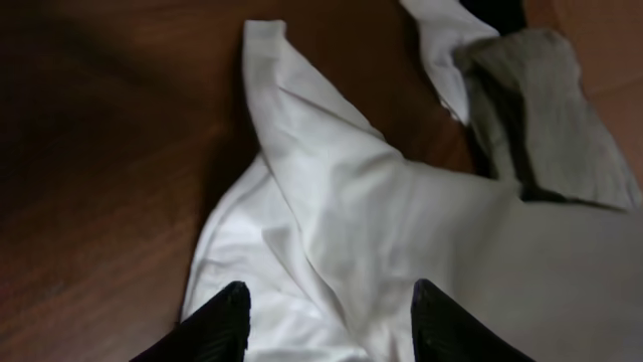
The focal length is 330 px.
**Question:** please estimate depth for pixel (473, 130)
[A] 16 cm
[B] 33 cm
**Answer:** [B] 33 cm

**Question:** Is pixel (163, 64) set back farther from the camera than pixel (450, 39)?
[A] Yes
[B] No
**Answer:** [B] No

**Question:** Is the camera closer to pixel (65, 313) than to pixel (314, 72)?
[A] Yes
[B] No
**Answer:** [A] Yes

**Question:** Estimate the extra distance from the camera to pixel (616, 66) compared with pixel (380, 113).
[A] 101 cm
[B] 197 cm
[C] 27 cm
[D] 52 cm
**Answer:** [C] 27 cm

